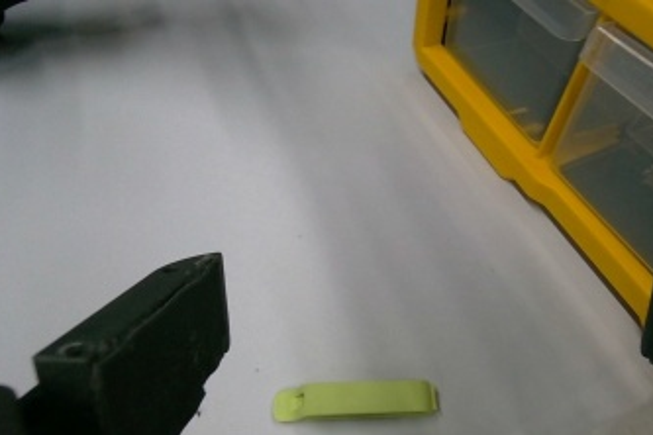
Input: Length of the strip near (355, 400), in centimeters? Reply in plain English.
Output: It's about 7.0cm long.
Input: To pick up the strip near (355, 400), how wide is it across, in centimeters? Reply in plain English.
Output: Close to 1.4cm.
